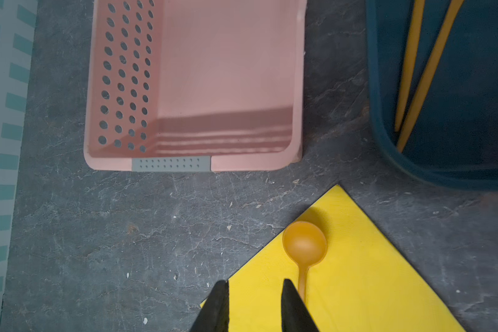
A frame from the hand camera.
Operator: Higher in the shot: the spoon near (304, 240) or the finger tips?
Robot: The spoon near (304, 240)
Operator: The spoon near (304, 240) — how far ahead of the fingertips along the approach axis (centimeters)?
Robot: 8.5 centimeters
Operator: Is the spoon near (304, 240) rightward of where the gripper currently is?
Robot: Yes
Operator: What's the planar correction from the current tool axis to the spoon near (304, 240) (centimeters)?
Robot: 4.8 centimeters to the right / 4.9 centimeters down
